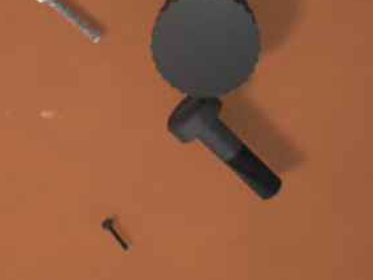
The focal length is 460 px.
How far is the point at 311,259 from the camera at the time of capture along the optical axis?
307mm

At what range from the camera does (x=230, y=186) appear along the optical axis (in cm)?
28.0

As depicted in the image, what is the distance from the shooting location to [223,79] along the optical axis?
0.21m

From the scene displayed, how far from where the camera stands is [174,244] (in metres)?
0.30

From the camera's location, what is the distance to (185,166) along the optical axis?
0.896 ft
